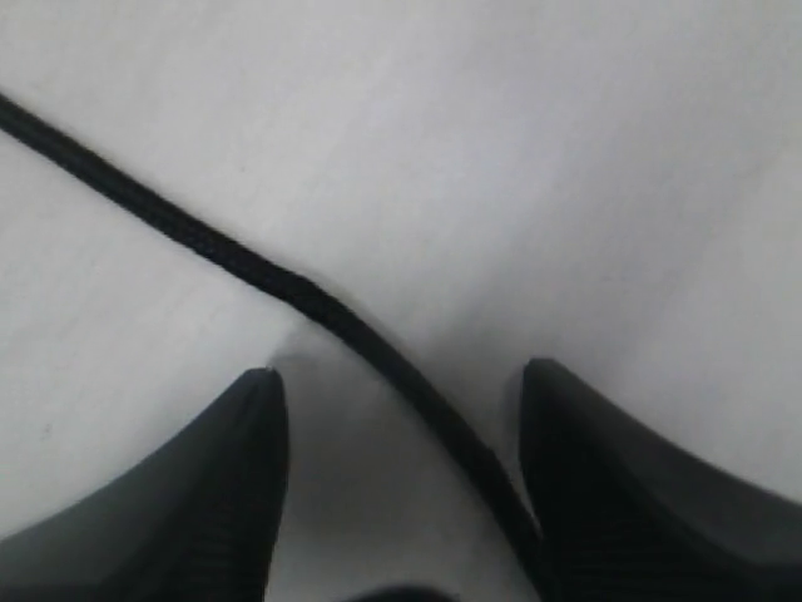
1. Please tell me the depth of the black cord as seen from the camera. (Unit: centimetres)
12.0
